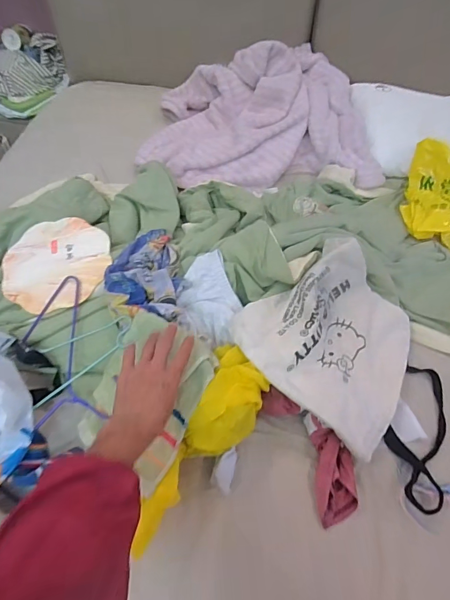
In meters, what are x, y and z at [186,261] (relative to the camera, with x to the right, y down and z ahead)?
(-0.076, -0.075, 0.743)

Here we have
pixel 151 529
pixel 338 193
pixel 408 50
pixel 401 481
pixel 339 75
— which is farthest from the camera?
pixel 408 50

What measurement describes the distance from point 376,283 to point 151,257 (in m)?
0.448

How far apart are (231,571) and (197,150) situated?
3.183 feet

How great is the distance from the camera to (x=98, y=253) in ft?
2.417

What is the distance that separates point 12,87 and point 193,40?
2.695 ft

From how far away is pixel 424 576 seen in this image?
532 millimetres

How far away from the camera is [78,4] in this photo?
4.237 feet

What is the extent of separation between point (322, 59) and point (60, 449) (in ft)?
4.391

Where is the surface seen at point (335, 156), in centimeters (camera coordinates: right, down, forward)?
(30.3, -39.3, 103.5)

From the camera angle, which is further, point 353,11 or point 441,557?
point 353,11

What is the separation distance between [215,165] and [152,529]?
88.8 cm

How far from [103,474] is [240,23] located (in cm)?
154.9

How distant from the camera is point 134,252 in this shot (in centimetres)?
73.4

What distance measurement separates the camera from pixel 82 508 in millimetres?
299

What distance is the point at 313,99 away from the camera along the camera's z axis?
1.136 meters

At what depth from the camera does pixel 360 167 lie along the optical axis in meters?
1.006

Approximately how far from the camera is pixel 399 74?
1410mm

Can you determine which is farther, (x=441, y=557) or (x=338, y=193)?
(x=338, y=193)

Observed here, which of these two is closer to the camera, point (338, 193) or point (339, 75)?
point (338, 193)

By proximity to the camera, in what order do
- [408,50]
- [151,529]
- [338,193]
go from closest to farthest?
1. [151,529]
2. [338,193]
3. [408,50]

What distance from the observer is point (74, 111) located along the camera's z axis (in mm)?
1304

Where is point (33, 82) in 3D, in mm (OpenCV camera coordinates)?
(-840, -955, 1659)
